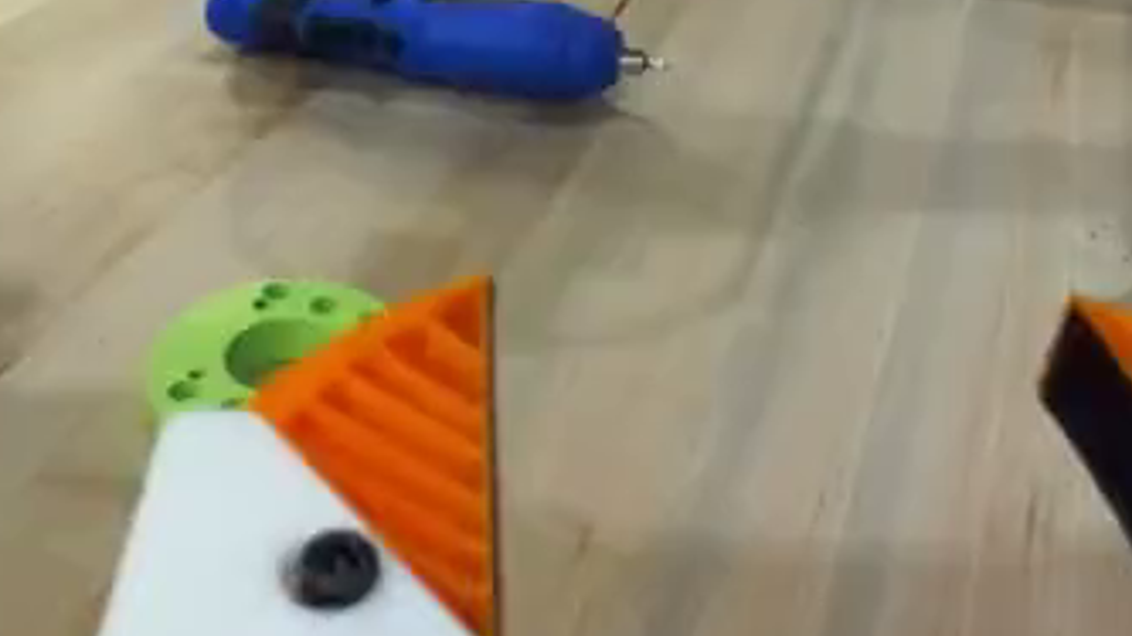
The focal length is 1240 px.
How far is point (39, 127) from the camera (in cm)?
56.5
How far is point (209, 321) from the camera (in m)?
0.42
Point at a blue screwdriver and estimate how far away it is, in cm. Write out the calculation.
Location: (481, 42)
Edges: (208, 5), (659, 65)
Apparent size = √((659 − 208)² + (65 − 5)²) = 455 px
Physical size ≈ 22.6 cm
Depth = focal length × physical size / apparent size = 1240 × 22.6 / 455 = 61.6 cm
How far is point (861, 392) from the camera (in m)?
0.43
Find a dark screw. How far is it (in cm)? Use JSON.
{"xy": [331, 573], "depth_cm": 13.2}
